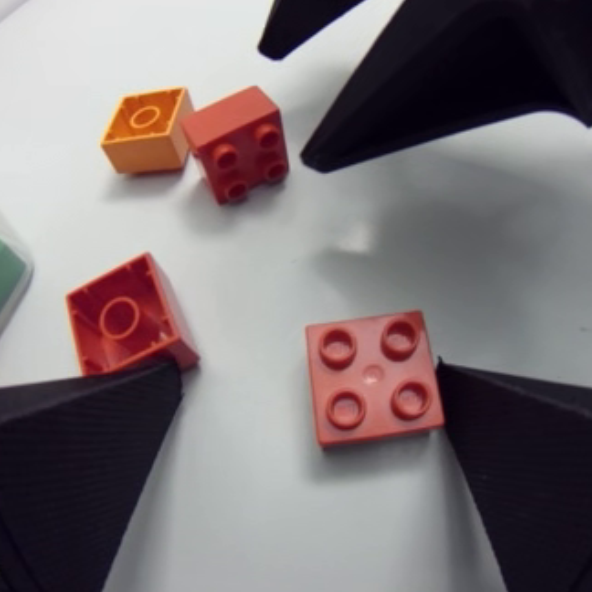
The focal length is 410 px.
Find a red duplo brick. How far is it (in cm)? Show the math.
Position in the image: (370, 359)
Endpoints: (311, 387), (432, 370)
Size in pixels = sqrt((432 - 311)**2 + (387 - 370)**2) = 122 px
Real size ~ 3.1 cm
Depth = focal length * real size / size in pixels = 410 * 3.1 / 122 = 10.4 cm
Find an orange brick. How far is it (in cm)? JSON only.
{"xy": [147, 148], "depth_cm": 15.0}
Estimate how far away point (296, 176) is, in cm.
15.7
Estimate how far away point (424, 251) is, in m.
0.14
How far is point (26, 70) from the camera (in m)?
0.24
